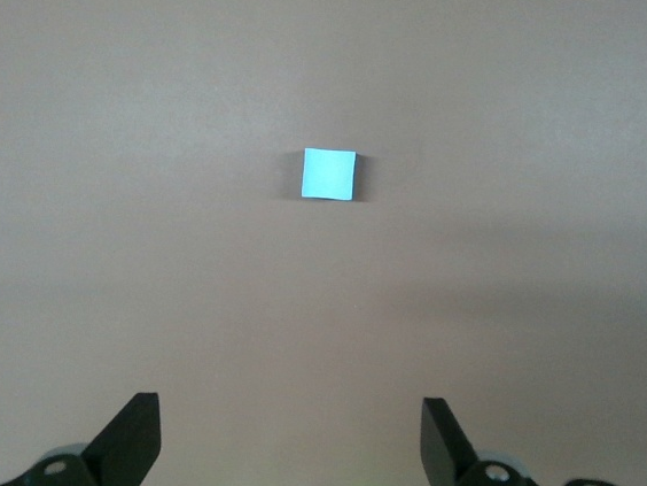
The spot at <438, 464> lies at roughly 12.8 cm from the camera.
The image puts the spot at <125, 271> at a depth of 62.9 cm.
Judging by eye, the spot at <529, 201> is 58.0 cm from the camera.
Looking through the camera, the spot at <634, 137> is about 56.0 cm away.
